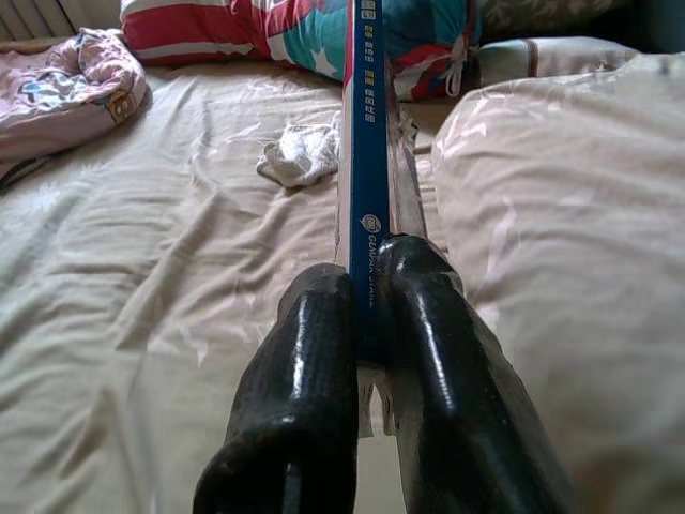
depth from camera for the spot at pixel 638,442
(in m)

0.196 meters

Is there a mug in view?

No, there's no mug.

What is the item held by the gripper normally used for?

It looks like a book, which is used for reading.

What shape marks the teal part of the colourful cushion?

A white star

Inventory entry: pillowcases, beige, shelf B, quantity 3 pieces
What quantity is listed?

3 pieces

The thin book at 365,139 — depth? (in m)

0.124 meters

